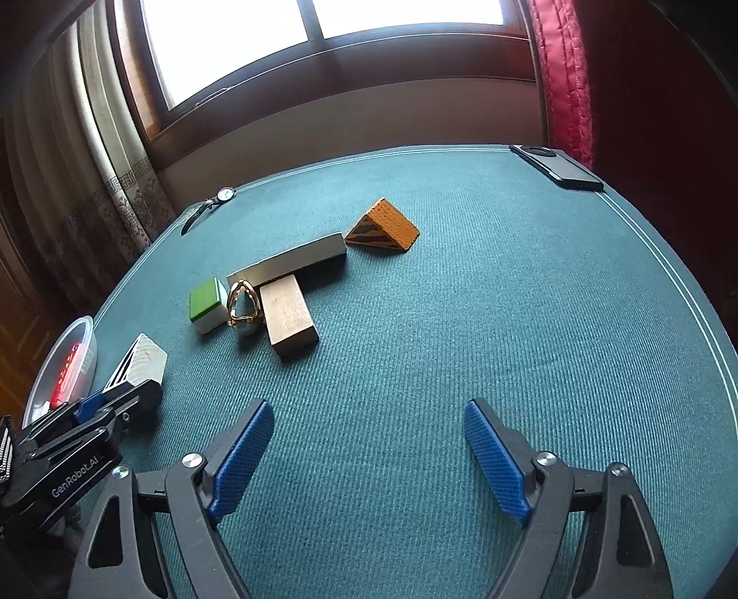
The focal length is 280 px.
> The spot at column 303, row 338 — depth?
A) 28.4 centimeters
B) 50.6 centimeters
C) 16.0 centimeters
C
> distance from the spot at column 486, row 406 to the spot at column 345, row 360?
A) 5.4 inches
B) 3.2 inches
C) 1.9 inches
B
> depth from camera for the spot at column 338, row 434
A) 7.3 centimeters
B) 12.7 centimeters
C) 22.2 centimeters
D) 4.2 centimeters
B
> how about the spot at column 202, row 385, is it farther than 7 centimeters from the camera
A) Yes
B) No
A
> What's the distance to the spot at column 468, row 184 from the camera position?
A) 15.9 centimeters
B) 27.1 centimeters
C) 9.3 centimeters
B
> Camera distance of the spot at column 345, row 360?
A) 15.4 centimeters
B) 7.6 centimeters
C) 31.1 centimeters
A
